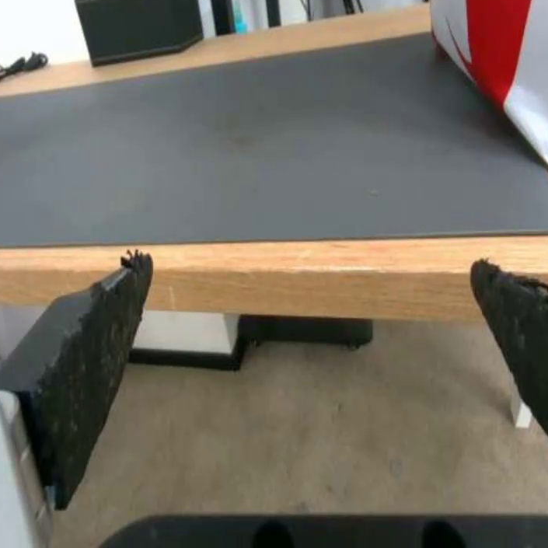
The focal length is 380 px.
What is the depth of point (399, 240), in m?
0.21
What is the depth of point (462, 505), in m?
0.87
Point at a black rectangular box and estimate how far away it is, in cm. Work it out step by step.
Pixel: (130, 24)
Edge pixels: (83, 30), (199, 11)
Size in the image = sqrt((199 - 83)^2 + (30 - 11)^2) = 118 px
Actual size: about 22.7 cm
Depth = focal length * actual size / size in the image = 380 * 22.7 / 118 = 73.1 cm
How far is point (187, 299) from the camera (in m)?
0.23
